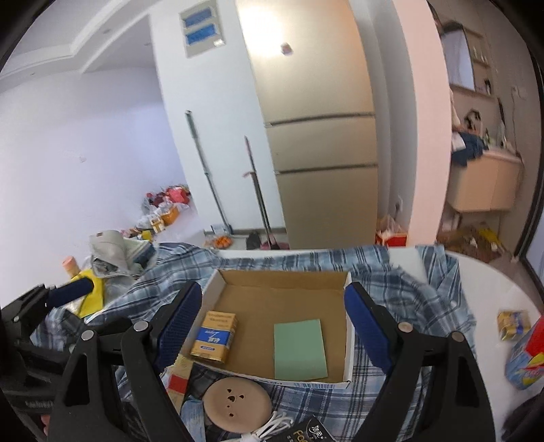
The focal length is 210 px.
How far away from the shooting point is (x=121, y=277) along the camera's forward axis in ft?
1.32

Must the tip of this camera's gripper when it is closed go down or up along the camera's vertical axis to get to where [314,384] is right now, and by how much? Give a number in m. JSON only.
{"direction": "down", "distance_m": 0.141}

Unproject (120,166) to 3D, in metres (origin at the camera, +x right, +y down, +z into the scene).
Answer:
(-2.008, -0.809, 2.173)

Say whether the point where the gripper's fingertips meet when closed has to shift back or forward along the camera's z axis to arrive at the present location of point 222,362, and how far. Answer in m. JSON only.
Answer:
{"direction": "forward", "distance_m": 0.116}

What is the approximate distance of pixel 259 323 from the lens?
0.31 metres

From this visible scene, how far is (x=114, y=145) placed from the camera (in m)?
2.03

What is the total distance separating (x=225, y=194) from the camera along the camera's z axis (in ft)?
5.75

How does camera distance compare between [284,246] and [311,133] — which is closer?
[311,133]

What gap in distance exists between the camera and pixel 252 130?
140.2cm

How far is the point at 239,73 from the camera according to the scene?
1.17 meters

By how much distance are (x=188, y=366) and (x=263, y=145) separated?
146.6 centimetres

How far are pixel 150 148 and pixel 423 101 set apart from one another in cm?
327.6

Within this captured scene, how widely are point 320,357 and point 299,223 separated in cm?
94.5

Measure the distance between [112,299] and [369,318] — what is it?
0.51 meters

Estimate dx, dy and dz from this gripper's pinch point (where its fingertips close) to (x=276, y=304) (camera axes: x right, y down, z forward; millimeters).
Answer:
(9, 95, 209)

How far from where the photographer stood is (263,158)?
1.51 metres

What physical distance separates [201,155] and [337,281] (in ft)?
5.20

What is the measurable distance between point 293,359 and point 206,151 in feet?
5.37

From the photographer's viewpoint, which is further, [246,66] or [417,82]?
[246,66]

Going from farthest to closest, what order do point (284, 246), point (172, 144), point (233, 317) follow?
point (172, 144)
point (284, 246)
point (233, 317)

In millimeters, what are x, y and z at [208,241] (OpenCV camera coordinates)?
(-599, 141, 1929)

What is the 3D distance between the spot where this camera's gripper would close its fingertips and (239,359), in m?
0.21

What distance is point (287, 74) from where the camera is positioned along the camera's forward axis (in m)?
0.74

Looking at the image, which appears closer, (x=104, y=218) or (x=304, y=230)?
(x=304, y=230)

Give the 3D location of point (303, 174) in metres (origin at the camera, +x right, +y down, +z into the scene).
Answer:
(0.157, -0.256, 0.998)

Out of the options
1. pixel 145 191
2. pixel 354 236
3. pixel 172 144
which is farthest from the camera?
pixel 172 144

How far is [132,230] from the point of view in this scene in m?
2.32
